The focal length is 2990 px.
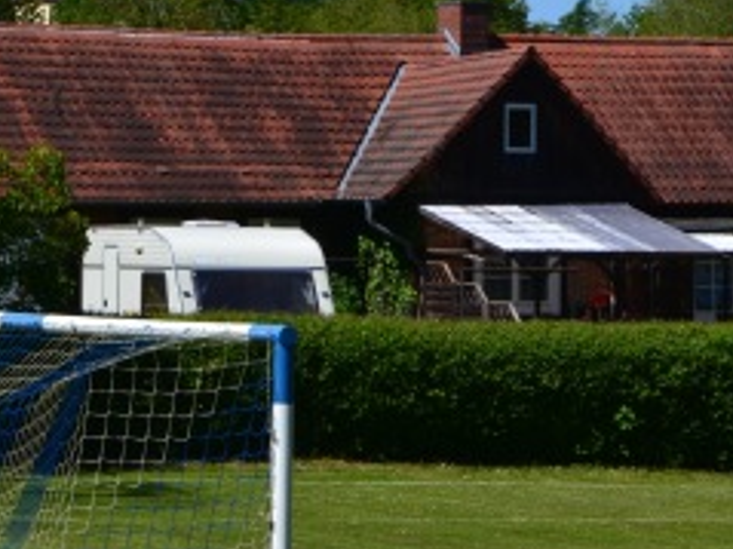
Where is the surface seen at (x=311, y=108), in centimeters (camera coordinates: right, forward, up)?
(-103, 5549, 308)

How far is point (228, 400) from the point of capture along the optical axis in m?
36.1

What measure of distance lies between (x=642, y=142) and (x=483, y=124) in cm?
517

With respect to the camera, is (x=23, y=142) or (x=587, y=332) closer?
(x=587, y=332)

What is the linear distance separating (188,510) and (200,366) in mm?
5540

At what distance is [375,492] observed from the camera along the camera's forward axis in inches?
1341

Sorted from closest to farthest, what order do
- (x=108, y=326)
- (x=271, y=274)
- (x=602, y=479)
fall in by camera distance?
(x=108, y=326), (x=602, y=479), (x=271, y=274)

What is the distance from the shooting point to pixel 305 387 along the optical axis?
3776 cm

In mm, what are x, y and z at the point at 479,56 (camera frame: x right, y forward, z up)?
(2098, 55494, 4033)

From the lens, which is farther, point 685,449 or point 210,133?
point 210,133

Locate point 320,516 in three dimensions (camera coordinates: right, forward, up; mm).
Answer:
(-475, 30878, -2504)

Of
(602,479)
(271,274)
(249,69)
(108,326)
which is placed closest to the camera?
(108,326)

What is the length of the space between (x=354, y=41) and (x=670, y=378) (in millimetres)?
21382

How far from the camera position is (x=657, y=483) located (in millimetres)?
36861

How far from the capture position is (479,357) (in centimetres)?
3778

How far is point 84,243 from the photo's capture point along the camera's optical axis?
37367 millimetres

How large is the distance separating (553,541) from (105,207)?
23.2 m

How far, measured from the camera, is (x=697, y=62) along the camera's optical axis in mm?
62028

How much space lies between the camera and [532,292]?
54.6 meters

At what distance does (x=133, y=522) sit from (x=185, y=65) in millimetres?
27976

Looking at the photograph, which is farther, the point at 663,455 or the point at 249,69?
the point at 249,69

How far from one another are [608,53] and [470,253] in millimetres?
9556

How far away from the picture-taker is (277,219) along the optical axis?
53.0 meters
